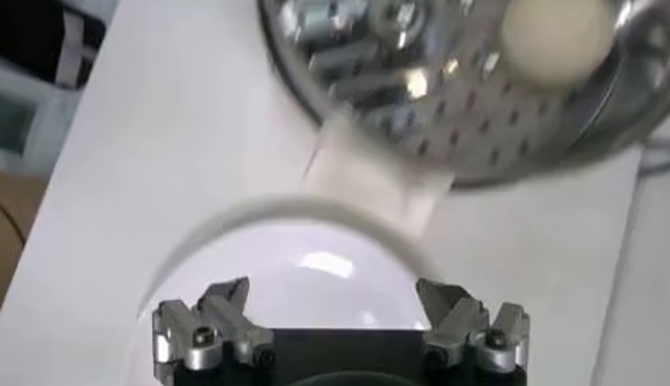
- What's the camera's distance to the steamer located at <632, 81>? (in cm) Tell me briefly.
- 32.3 centimeters, roughly.
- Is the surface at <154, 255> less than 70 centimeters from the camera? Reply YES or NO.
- YES.
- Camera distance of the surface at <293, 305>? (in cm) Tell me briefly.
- It's about 44.4 centimeters away.
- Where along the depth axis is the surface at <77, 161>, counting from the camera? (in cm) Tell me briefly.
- Around 43.4 centimeters.
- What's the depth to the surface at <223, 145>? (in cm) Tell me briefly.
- Looks like 45.4 centimeters.
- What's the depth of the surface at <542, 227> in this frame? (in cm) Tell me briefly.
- Close to 48.3 centimeters.
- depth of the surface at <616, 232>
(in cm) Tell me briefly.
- That's 49.3 centimeters.
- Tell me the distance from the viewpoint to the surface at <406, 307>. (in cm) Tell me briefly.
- I'd estimate 45.3 centimeters.
